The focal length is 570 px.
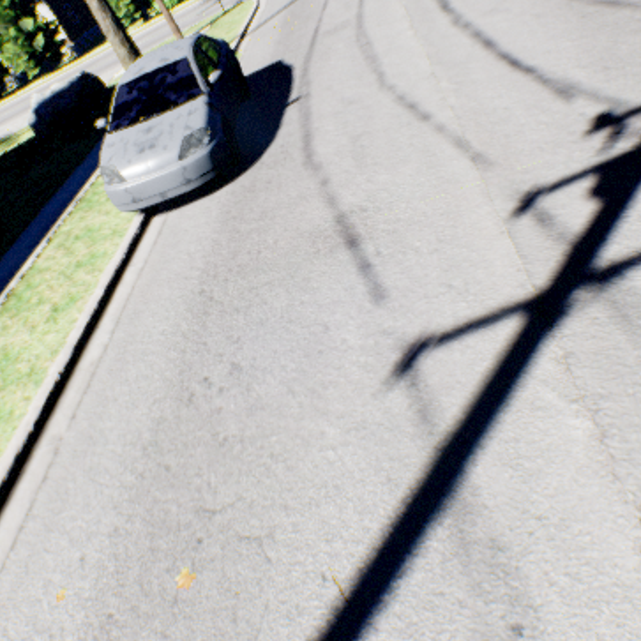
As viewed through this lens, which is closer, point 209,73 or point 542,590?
point 542,590

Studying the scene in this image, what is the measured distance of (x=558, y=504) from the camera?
303 centimetres

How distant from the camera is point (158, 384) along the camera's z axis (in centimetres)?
501

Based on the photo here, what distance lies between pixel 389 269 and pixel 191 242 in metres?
2.97

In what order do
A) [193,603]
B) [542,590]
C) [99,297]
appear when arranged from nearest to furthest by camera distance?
[542,590]
[193,603]
[99,297]

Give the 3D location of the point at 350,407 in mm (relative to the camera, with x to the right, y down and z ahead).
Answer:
(173, 537, 3959)

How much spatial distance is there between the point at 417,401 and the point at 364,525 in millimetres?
822

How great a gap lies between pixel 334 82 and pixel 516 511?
762cm

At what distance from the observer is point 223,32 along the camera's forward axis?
1692cm

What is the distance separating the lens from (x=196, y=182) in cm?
735

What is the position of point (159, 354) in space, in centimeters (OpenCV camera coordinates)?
(-154, 29, 534)

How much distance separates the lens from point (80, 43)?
39.2m

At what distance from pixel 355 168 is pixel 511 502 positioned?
13.9 ft

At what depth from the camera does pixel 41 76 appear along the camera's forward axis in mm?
38711

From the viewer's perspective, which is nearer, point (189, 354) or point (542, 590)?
point (542, 590)

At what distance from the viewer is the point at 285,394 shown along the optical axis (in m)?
4.29

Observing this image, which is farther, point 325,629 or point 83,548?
point 83,548

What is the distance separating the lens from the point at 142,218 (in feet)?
25.5

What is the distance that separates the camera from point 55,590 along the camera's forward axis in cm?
388

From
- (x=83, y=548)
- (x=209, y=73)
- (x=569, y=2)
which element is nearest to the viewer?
(x=83, y=548)

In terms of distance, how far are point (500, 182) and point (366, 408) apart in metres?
2.49

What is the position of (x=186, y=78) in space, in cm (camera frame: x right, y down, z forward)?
(-204, -367, 791)

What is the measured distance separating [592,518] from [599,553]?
0.16m
